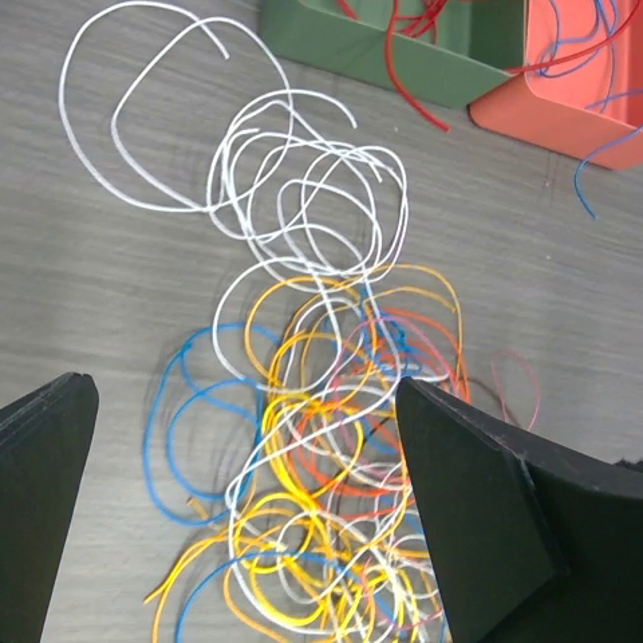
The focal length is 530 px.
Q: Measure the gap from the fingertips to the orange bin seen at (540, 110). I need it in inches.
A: 14.6 inches
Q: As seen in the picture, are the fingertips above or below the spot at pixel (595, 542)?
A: Above
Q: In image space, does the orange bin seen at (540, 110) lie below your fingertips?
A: No
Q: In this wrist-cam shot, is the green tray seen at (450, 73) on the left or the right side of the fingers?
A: Right
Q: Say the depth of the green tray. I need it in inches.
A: 14.4 inches
